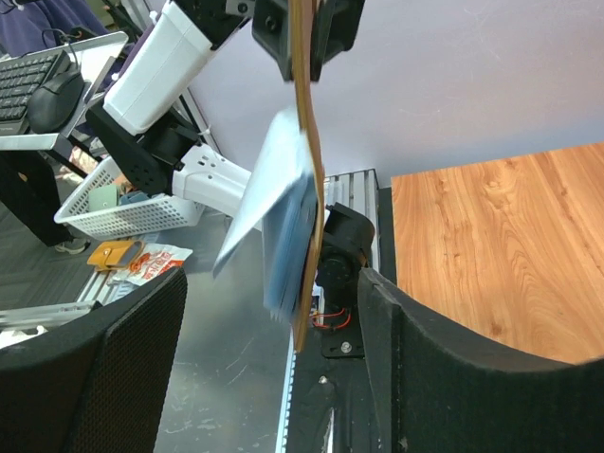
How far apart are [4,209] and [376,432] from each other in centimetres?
393.4

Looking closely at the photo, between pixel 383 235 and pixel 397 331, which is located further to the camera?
pixel 383 235

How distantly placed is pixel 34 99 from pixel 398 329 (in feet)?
1.871

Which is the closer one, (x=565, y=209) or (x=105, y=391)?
(x=105, y=391)

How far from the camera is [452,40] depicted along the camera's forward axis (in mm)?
638

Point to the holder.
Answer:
(304,141)

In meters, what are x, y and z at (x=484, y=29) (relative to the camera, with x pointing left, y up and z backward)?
(-0.276, 0.299, -0.622)

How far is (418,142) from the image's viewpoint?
76.4 centimetres

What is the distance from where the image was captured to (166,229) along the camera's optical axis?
84.5 centimetres

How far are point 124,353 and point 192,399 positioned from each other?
51.6cm

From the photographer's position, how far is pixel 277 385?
1.739 ft

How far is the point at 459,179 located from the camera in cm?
72.1

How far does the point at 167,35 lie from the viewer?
0.362 meters

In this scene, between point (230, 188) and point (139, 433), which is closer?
point (139, 433)

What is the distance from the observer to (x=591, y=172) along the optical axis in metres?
0.644

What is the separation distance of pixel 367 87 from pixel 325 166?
0.594ft

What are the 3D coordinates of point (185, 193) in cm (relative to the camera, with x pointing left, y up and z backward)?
(14.5, 4.1, -50.1)

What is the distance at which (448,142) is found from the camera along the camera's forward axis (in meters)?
0.756
